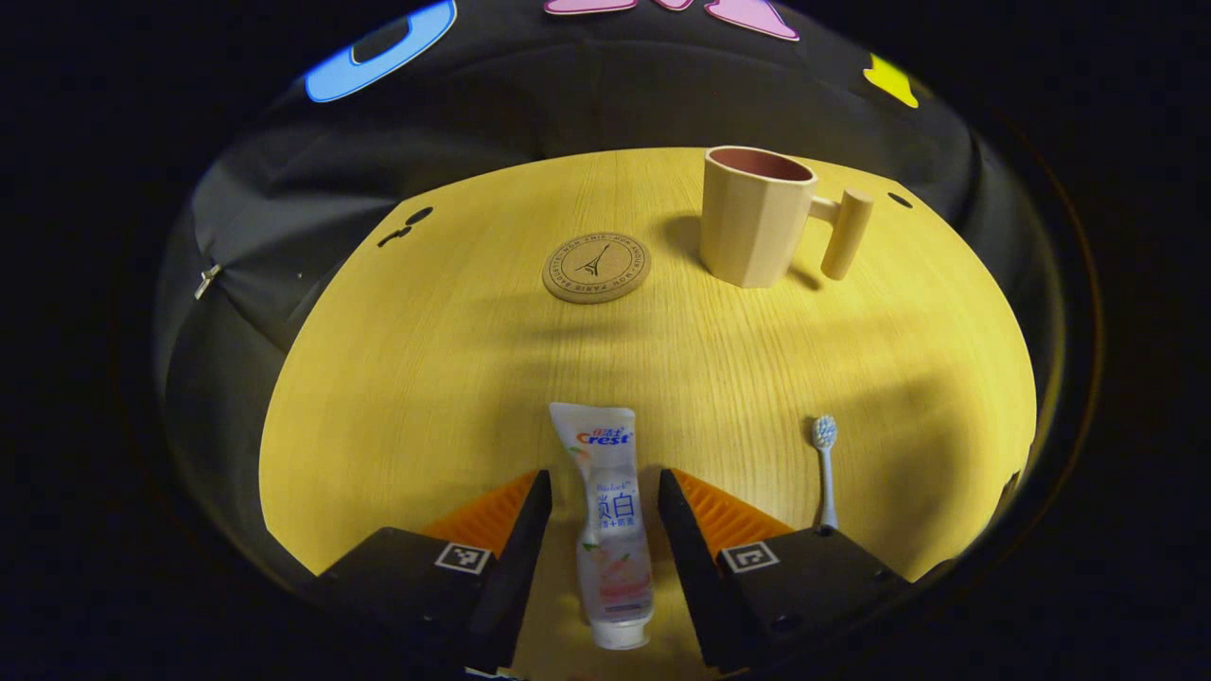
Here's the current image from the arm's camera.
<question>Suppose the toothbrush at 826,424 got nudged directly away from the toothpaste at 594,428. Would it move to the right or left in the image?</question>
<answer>right</answer>
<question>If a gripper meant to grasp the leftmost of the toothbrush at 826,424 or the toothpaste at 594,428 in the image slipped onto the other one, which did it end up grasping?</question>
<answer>the toothbrush</answer>
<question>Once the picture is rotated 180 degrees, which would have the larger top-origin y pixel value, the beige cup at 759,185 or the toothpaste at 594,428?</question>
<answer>the beige cup</answer>
